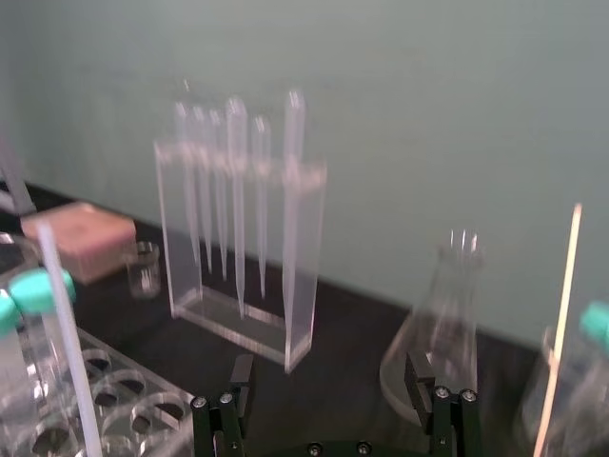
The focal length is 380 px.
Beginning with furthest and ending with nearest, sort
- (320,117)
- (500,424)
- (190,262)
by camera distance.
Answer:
1. (320,117)
2. (190,262)
3. (500,424)

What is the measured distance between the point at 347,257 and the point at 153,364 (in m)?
0.490

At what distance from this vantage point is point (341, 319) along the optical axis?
42.7 cm

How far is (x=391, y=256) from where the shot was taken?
2.396ft

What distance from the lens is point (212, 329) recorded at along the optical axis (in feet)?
1.307

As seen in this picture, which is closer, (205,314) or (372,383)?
(372,383)

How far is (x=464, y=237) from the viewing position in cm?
29.5

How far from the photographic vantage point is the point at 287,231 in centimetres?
32.1

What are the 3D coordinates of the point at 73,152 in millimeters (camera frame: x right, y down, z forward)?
(-708, -247, 1121)

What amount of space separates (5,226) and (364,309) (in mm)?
567

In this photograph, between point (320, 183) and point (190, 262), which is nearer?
point (320, 183)

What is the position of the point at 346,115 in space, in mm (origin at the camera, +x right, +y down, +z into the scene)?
(70, -216, 678)

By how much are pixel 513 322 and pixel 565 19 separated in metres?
0.470

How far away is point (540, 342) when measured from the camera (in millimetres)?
644

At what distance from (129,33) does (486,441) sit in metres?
1.006

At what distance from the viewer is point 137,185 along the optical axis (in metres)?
1.030

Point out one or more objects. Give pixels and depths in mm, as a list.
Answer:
- stirring rod (69, 344): 192 mm

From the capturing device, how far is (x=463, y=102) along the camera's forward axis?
0.577 metres
